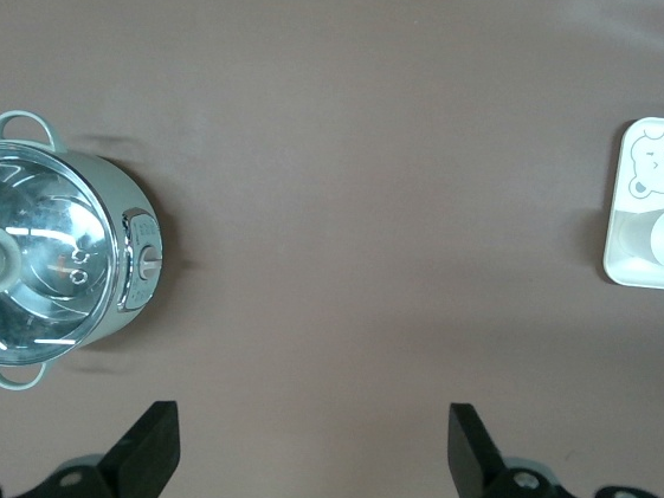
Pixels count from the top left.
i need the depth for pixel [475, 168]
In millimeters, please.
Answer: ~604mm.
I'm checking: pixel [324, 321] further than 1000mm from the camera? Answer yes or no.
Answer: No.
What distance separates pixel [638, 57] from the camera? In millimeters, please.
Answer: ~586mm.
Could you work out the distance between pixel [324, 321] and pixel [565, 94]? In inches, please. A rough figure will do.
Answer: ~17in.
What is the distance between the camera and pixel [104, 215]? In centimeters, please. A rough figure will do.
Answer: ~49cm.
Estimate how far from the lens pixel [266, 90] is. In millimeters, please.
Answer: ~605mm.
